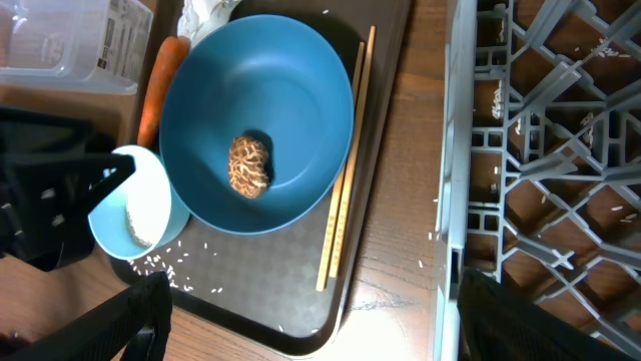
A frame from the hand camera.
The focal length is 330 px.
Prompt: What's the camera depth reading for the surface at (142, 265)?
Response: approx. 38.6 centimeters

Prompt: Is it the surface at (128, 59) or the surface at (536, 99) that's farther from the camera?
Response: the surface at (128, 59)

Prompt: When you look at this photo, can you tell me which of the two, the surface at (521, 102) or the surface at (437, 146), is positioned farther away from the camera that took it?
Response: the surface at (437, 146)

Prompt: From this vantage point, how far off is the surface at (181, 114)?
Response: approx. 34.0 centimeters

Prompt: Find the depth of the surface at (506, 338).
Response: approx. 7.4 centimeters

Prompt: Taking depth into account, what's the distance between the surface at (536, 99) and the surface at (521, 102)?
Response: approx. 2.6 centimeters

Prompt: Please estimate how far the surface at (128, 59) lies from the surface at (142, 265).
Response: approx. 24.4 centimeters

